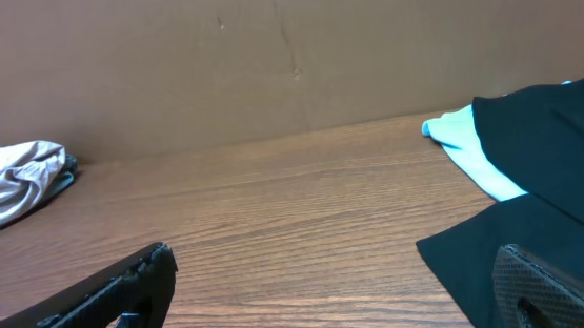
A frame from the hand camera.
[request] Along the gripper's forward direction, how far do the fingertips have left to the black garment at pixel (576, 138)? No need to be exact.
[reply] ~28 cm
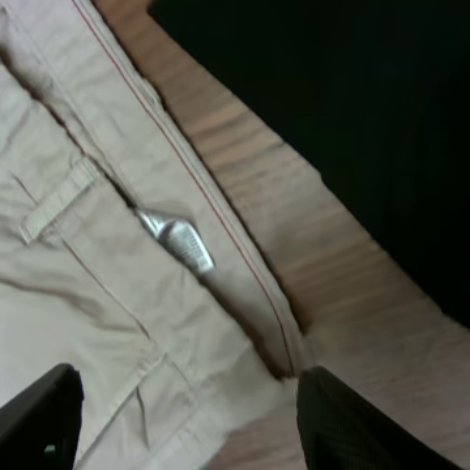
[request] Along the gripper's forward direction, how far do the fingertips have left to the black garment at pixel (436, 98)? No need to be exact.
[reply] ~8 cm
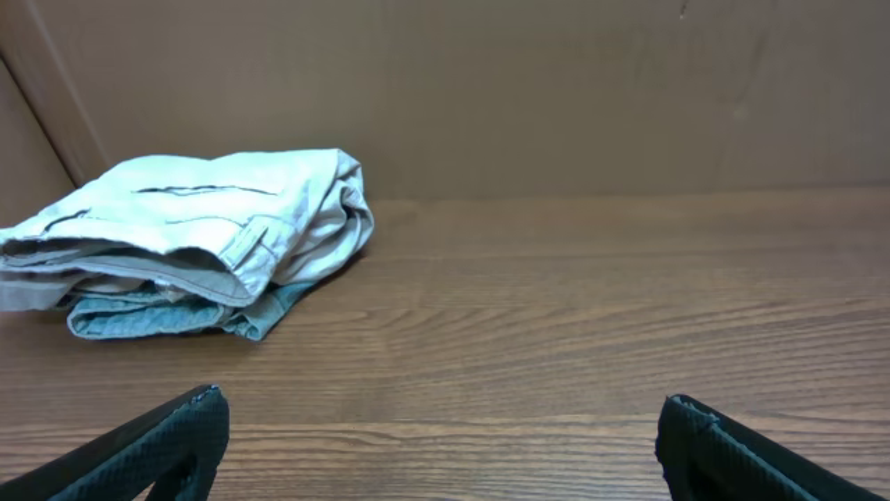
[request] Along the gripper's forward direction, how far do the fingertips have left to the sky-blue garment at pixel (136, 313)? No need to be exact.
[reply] ~24 cm
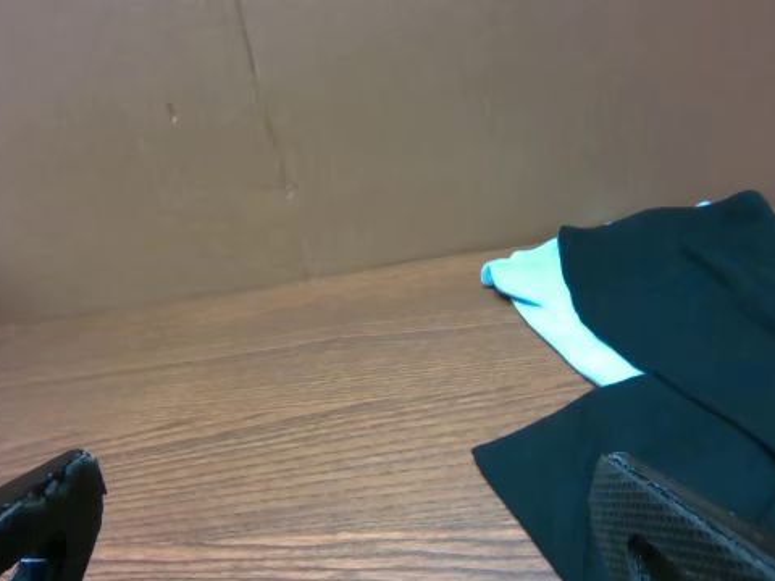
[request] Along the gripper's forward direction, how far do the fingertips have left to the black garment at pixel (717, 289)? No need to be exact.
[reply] ~28 cm
